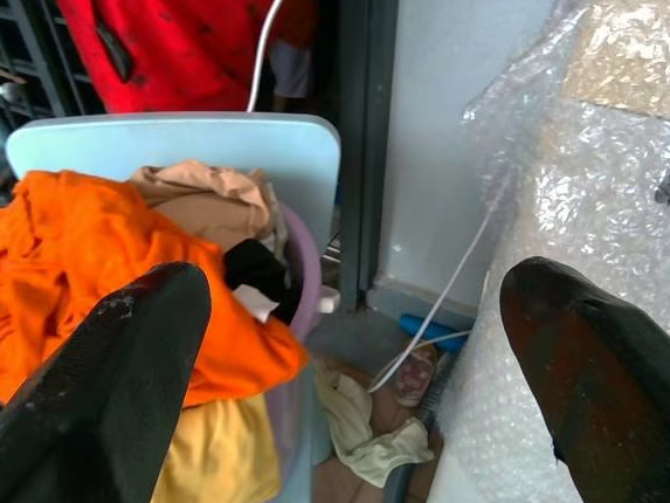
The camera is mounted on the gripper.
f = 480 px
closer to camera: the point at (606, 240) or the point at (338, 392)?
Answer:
the point at (606, 240)
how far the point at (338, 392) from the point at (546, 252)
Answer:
75.0 centimeters
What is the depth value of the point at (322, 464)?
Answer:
88.2 centimeters
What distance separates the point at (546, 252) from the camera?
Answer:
25.0 centimeters
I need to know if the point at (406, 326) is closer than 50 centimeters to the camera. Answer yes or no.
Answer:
no
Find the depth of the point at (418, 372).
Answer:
96.7 centimeters
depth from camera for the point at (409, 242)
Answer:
101.7 centimeters
